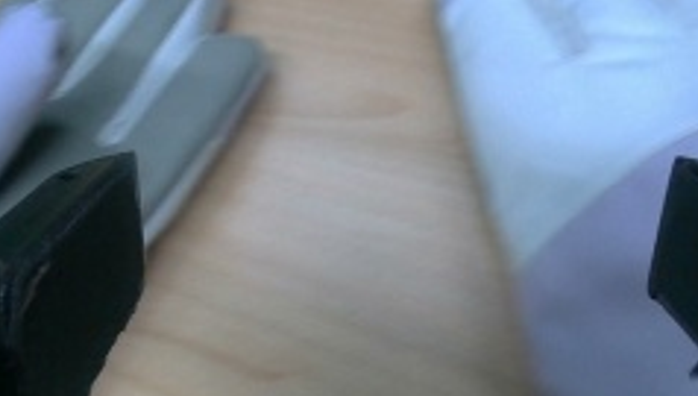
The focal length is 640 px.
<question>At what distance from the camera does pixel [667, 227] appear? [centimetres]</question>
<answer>9.3 centimetres</answer>
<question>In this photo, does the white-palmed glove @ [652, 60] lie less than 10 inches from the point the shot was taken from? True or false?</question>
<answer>true</answer>
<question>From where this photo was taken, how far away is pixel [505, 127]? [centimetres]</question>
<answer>17.1 centimetres</answer>
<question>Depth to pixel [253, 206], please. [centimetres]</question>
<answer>20.4 centimetres</answer>
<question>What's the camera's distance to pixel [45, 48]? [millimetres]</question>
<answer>160 millimetres</answer>
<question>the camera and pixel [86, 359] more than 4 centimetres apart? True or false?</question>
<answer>true</answer>
